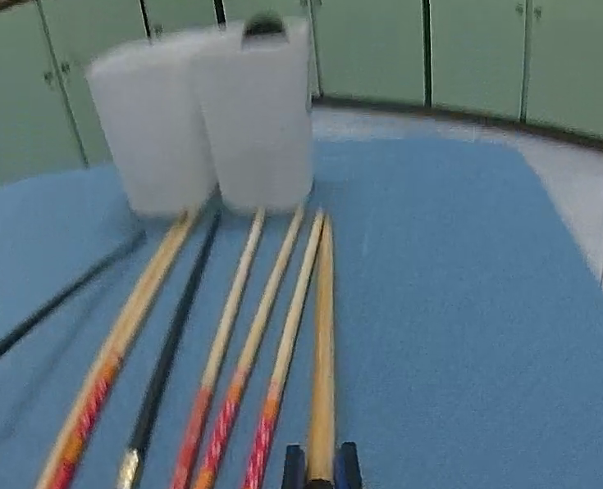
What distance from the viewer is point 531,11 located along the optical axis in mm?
1430

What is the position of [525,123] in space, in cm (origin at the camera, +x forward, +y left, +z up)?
(166.6, -79.5, 46.4)

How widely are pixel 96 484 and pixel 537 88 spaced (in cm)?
177.9

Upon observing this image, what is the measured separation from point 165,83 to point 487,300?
0.761 feet

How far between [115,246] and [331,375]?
0.204 meters

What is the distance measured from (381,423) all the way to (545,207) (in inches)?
8.56

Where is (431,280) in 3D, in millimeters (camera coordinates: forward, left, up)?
(271, -72, -19)

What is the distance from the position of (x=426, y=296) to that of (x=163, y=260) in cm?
16.3

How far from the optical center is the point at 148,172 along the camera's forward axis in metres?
0.346

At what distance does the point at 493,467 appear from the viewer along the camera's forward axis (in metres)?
0.171

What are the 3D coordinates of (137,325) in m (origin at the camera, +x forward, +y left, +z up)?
(0.266, 0.091, -0.043)

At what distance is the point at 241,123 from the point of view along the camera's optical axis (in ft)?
1.034

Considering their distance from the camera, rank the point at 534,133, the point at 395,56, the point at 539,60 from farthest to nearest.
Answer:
the point at 395,56, the point at 534,133, the point at 539,60

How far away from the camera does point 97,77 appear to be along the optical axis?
302mm

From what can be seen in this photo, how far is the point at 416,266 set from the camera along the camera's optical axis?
283mm

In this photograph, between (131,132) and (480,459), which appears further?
(131,132)

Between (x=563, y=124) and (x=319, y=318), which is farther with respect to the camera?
(x=563, y=124)

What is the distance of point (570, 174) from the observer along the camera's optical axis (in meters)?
1.419

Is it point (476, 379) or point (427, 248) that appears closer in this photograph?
point (476, 379)

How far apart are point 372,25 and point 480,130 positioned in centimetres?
56.2

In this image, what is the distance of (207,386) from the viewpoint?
8.65 inches

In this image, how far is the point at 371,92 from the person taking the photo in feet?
6.394

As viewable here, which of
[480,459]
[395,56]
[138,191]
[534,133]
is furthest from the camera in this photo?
[395,56]
